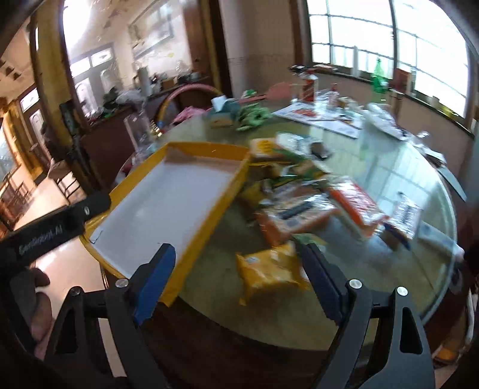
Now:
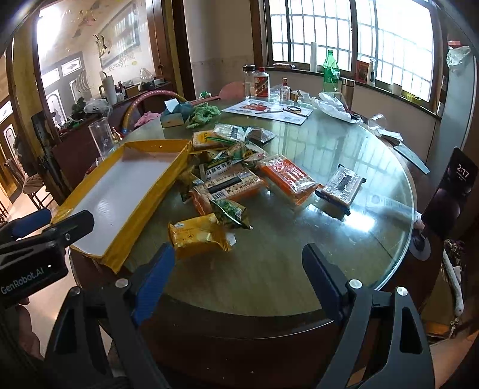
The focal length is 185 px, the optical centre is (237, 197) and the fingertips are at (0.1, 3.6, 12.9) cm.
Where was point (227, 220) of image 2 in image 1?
[307, 257]
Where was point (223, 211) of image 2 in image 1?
[306, 248]
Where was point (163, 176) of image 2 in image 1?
[226, 193]
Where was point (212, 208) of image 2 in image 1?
[289, 240]
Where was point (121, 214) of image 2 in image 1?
[167, 231]
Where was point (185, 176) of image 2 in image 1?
[250, 194]
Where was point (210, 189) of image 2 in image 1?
[282, 214]
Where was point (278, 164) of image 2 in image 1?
[348, 189]
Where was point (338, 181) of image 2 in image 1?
[402, 213]
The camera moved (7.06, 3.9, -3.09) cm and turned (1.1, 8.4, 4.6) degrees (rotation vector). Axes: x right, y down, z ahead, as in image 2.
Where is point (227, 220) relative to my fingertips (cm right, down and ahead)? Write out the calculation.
Same point in image 1: (307, 257)
Lens distortion: too large to triangulate
Depth by eye ≈ 22.9 cm
Right of the camera = (x − centre x) × depth / focal length = (227 − 237) × 22.9 / 185 = -1.2 cm
Down from the camera = (y − centre y) × depth / focal length = (220 − 197) × 22.9 / 185 = 2.8 cm
Offset = (right, down, depth) − fingertips = (-1.2, 2.8, 22.9) − (0.1, 3.6, 12.9) = (-1.3, -0.8, 10.0) cm
If I closed now, would that point be between the fingertips? no
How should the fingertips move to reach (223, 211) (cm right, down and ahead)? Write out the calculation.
Same point in image 1: (306, 248)
Lens distortion: too large to triangulate
Depth by eye ≈ 23.0 cm
Right of the camera = (x − centre x) × depth / focal length = (223 − 237) × 23.0 / 185 = -1.7 cm
Down from the camera = (y − centre y) × depth / focal length = (211 − 197) × 23.0 / 185 = 1.7 cm
Offset = (right, down, depth) − fingertips = (-1.7, 1.7, 23.0) − (0.1, 3.6, 12.9) = (-1.8, -1.9, 10.1) cm
If I closed now, would that point be between the fingertips? no
